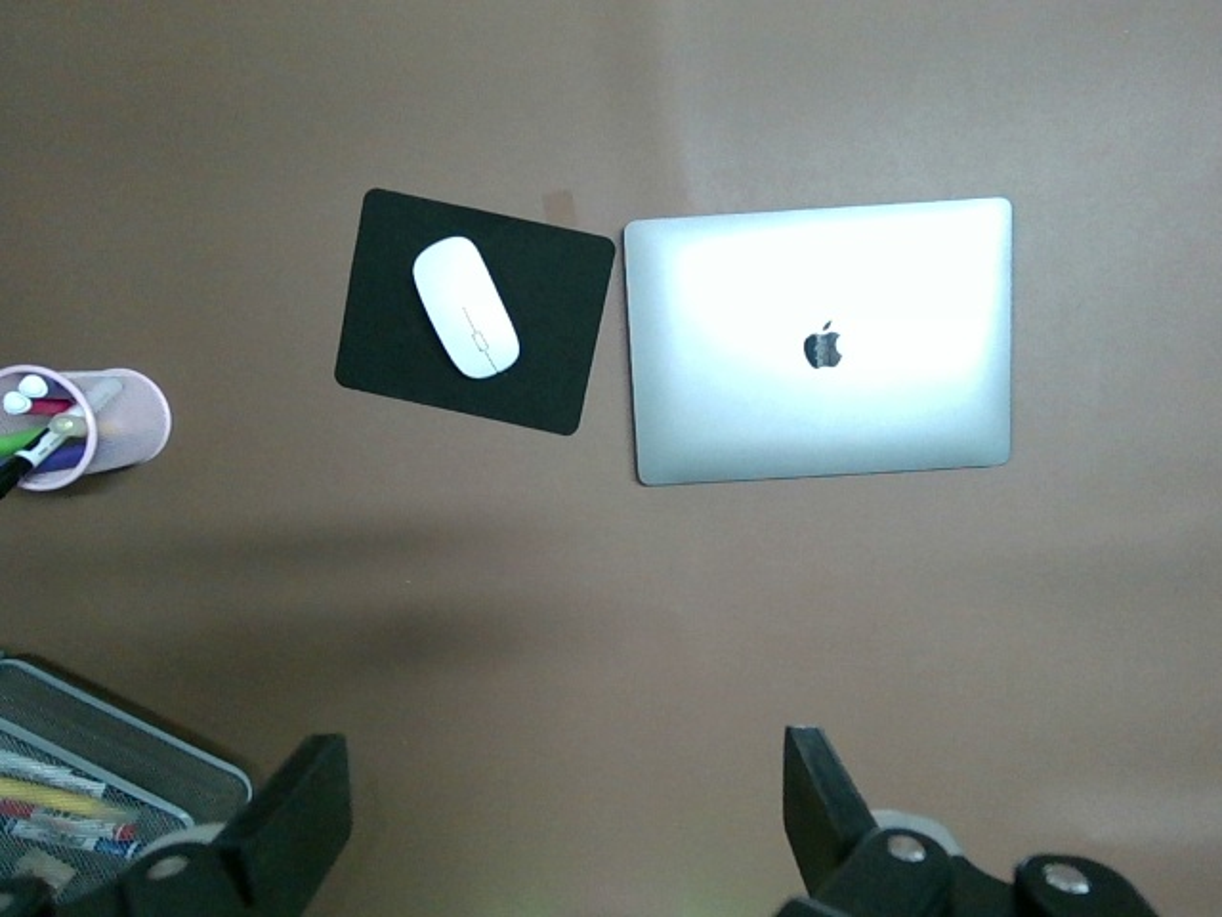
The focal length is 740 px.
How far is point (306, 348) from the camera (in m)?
0.605
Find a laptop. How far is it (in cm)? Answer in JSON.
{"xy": [808, 342], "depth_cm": 58.8}
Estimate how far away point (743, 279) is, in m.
0.583
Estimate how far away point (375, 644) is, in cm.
63.8
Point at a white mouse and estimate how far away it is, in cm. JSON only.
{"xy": [461, 297], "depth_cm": 57.4}
